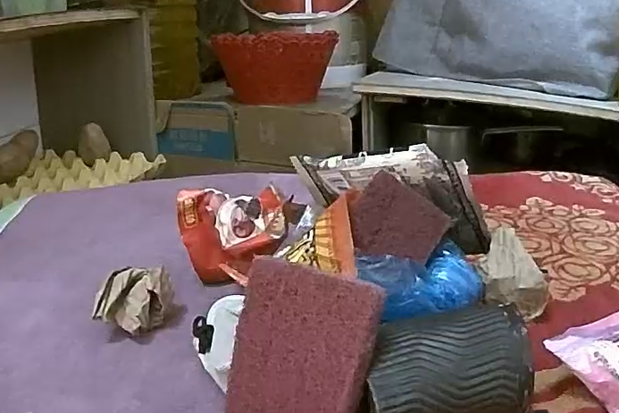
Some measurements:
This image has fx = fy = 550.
[request] Using a camera frame where z increases straight out from the lens, is the z value of the black ribbed cup at [449, 369] smaller than that of the crumpled paper ball at [132, 298]?
1: yes
2: no
[reply] 1: yes
[request] From the camera's spot, on which side of the crumpled paper ball at [132, 298] should I tell someone to look for the black ribbed cup at [449, 369], left or right?
1: left
2: right
[reply] 2: right
[request] For a narrow frame that holds only half the photo, left or right, which half should go in so the part of the blue plastic bag at [422, 280] is included?
1: left
2: right
[reply] 2: right
[request] If this photo were flipped horizontally, which side of the crumpled paper ball at [132, 298] would the black ribbed cup at [449, 369] appear on, right or left?
1: left
2: right
[reply] 1: left
[request] To slide the blue plastic bag at [422, 280] away from the centre of the photo, which side of it should I push, right or left?
1: left
2: right
[reply] 1: left
